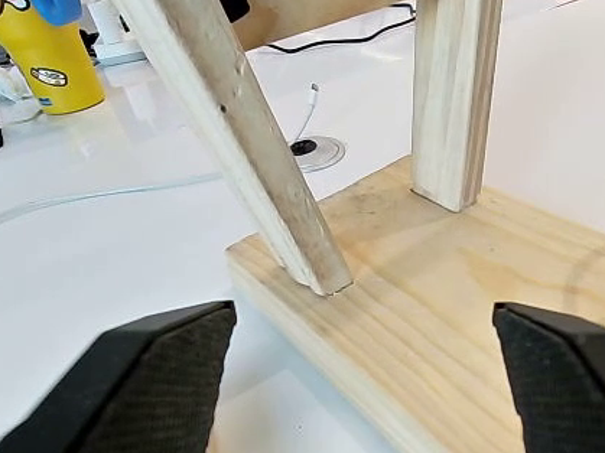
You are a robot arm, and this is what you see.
**how far away is the point at (x=295, y=84) from the camera in this shot
1. 19 centimeters
2. 82 centimeters
3. 51 centimeters
4. 31 centimeters**
3

**Is it the point at (x=237, y=432) or the point at (x=464, y=218) that's closer to the camera?
1. the point at (x=464, y=218)
2. the point at (x=237, y=432)**
2

**distance camera the point at (x=327, y=280)
1. 18 centimeters
2. 28 centimeters**
1

**how far the point at (x=155, y=10) from the point at (x=402, y=185)
1. 16 centimeters
2. 9 centimeters**
1

